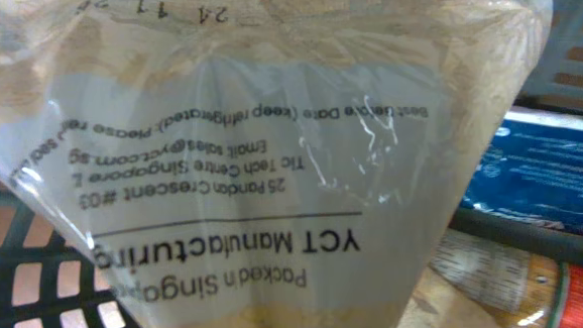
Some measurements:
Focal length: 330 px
Question: the point at (557, 71) vs the point at (448, 277), which is further away
Answer: The point at (448, 277).

Question: Estimate the distance that separates the point at (442, 316) and the point at (493, 271). I need it in centimeters.
Answer: 4 cm.

Question: Depth of the point at (533, 231) from the viewer in centimeters?
Answer: 21 cm.

Question: What's the depth to the point at (478, 199) in centimeters?
Answer: 18 cm.

